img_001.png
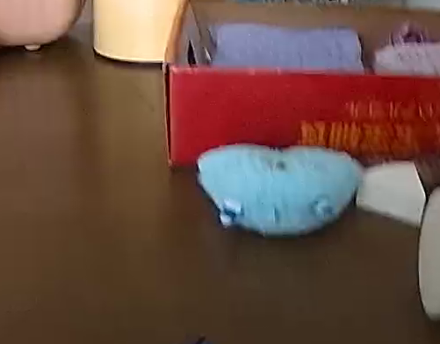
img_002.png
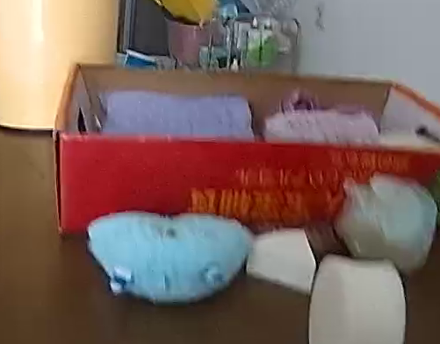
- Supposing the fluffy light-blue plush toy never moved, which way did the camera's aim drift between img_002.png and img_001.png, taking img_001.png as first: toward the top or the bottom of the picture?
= the top
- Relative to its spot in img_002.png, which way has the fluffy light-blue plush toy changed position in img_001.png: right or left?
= right
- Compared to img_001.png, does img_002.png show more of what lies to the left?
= no
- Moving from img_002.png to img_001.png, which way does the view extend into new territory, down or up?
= down
